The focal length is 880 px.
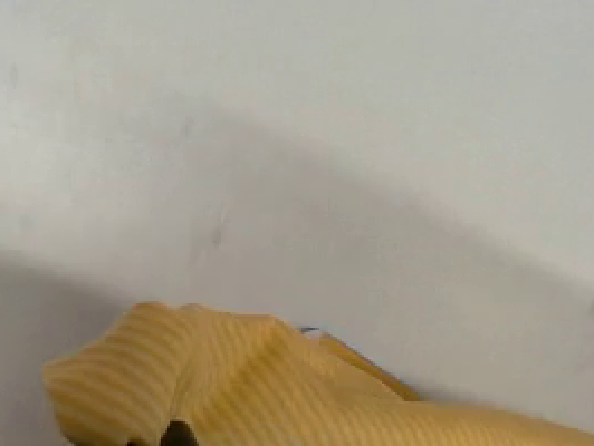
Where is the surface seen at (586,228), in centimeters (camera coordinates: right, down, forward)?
(13.1, 0.4, 42.3)

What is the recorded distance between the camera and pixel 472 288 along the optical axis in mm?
400

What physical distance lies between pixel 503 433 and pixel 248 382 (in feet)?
0.299

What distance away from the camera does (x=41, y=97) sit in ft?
1.067

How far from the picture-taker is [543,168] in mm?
412

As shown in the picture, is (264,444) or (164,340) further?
(264,444)

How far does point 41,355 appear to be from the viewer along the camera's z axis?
32.6 cm

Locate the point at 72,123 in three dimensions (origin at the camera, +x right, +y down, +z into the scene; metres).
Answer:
(-0.085, -0.038, 0.330)

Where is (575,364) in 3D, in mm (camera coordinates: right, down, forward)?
(129, 68, 424)

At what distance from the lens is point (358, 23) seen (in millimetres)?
376

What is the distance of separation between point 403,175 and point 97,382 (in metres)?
0.269

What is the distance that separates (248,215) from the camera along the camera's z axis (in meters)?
0.358

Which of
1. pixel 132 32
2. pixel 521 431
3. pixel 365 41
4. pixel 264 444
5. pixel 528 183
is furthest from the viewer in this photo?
pixel 528 183

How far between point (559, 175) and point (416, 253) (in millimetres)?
79

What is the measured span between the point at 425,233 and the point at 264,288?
0.253ft

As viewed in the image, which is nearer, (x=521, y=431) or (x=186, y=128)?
(x=521, y=431)

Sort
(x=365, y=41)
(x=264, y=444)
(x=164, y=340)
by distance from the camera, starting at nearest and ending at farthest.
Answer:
1. (x=164, y=340)
2. (x=264, y=444)
3. (x=365, y=41)

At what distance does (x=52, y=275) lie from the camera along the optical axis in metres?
0.328

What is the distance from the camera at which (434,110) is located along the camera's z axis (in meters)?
0.390

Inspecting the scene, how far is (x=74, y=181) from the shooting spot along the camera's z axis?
0.331 meters

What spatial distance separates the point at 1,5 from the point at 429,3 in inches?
6.95

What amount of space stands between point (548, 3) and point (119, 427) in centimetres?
33.9
